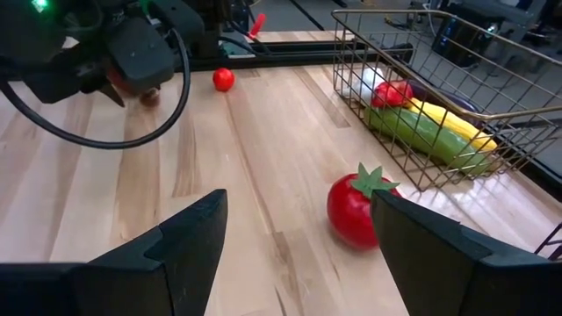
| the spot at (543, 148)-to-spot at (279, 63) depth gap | 15.4 cm. |
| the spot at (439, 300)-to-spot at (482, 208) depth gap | 24.8 cm. |
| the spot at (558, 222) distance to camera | 31.4 cm. |
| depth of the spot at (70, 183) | 29.5 cm. |
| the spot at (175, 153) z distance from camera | 34.4 cm. |
